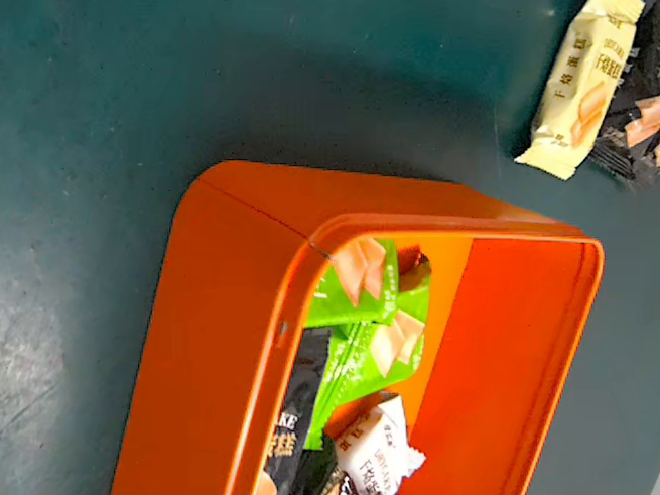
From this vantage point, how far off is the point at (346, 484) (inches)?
Around 12.2 in.
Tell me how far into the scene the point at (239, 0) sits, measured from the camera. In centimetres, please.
Estimated at 20.5 cm.
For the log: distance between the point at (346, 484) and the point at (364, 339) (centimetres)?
It's about 6.8 cm.
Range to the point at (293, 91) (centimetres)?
Approximately 23.7 cm.
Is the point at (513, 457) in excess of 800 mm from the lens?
No
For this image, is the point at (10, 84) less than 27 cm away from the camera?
Yes
